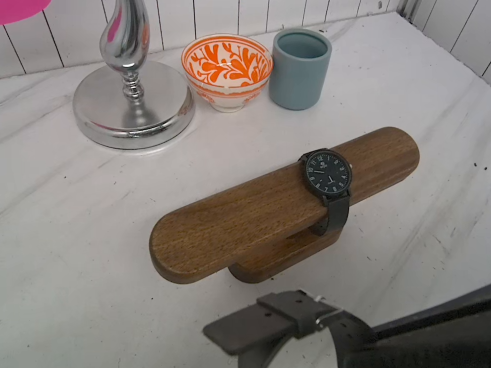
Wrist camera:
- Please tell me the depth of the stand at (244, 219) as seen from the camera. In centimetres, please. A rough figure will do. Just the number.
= 25
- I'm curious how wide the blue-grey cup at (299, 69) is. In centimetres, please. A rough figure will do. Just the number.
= 7
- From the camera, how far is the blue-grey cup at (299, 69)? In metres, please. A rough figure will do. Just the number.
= 0.41
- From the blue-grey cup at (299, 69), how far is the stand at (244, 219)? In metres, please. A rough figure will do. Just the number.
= 0.24
